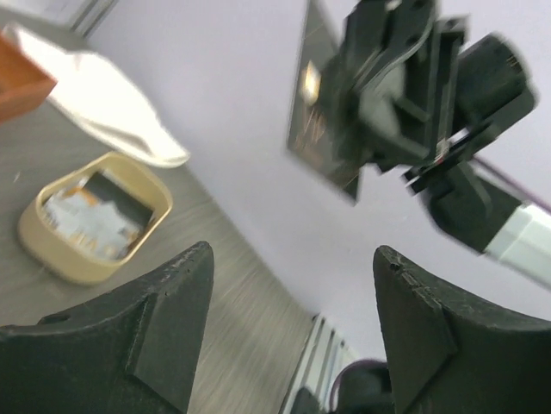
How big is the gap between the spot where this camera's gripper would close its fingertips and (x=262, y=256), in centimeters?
56.6

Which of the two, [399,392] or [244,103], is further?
[244,103]

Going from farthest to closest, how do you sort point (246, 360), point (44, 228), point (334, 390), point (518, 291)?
point (518, 291) → point (246, 360) → point (334, 390) → point (44, 228)

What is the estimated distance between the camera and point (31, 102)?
0.45 metres

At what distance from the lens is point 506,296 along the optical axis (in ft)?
2.07

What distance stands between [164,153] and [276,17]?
1.000 feet

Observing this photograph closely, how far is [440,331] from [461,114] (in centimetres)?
25.5

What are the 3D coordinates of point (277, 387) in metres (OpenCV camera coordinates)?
(0.003, 0.242, 0.496)

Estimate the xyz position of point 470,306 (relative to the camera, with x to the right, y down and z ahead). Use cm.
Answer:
(4.3, 2.2, 8.0)

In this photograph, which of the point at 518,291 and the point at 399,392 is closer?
the point at 399,392

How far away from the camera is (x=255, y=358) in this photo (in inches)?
19.70

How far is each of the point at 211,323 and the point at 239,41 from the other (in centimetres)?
48.4

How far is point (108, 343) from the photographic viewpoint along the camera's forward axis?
69 millimetres

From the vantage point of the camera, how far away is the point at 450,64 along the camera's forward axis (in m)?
0.22

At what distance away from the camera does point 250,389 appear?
454 millimetres

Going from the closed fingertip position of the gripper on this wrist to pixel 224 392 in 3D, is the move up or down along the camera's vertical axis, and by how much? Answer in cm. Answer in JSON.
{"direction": "down", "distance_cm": 19.1}

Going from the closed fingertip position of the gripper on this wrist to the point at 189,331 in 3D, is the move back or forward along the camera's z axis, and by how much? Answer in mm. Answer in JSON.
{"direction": "back", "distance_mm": 32}

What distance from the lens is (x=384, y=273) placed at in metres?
0.12

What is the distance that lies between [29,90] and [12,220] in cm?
15.3

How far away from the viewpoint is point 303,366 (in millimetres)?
571

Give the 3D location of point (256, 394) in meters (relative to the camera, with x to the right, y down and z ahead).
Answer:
(-0.022, 0.231, 0.459)

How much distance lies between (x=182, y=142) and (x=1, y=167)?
1.202ft

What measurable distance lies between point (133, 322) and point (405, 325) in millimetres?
71

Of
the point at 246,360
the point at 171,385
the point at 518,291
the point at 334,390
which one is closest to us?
the point at 171,385

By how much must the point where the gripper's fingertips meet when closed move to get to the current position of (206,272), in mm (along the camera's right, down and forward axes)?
(-32, 5, -12)

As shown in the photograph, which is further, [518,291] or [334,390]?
[518,291]

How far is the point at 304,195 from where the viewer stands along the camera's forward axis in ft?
2.27
